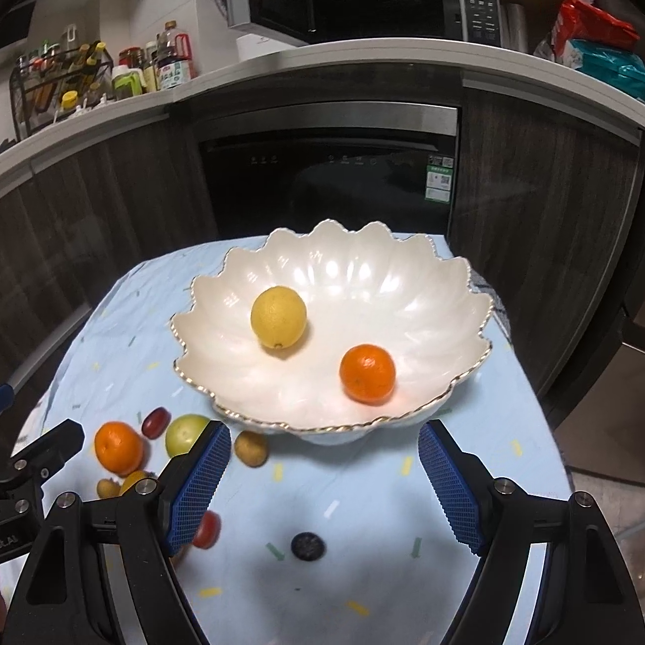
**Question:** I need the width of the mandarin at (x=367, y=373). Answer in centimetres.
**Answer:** roughly 4.4 centimeters

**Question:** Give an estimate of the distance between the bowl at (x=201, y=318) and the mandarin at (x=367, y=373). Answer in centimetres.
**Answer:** roughly 16.8 centimeters

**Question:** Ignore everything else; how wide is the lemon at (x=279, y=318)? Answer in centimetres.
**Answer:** roughly 5.1 centimeters

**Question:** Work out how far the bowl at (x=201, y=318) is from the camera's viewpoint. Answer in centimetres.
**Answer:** roughly 27.9 centimeters

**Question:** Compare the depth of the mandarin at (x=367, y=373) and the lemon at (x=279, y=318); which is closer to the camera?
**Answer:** the mandarin

